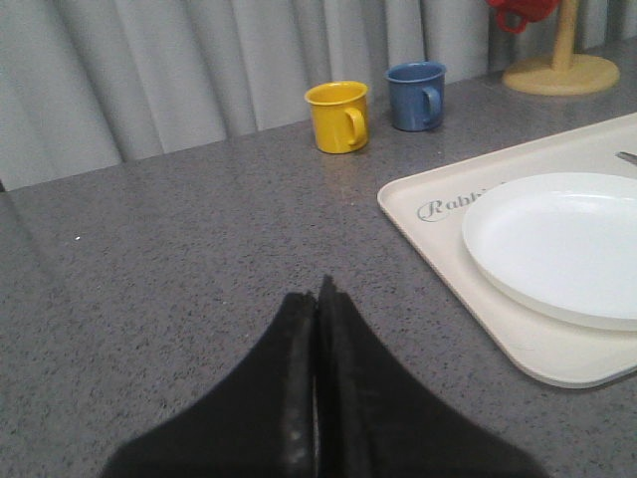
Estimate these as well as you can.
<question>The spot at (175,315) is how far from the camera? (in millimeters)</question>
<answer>Around 389 millimeters.</answer>
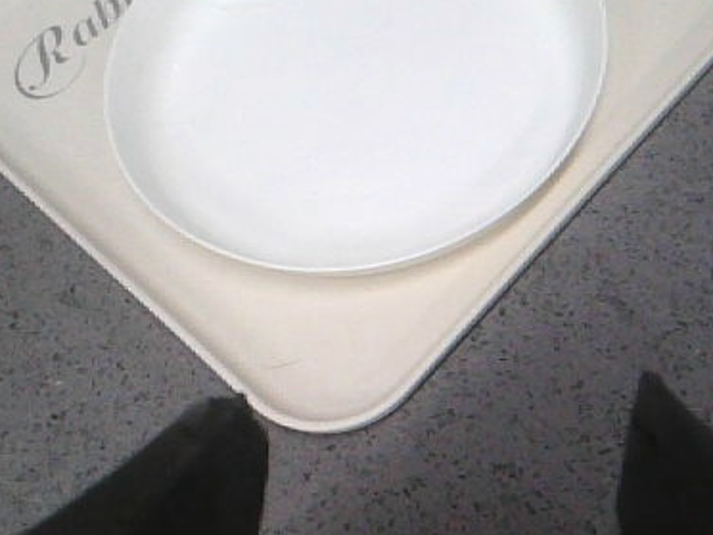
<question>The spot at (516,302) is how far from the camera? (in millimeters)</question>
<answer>Around 308 millimeters.</answer>
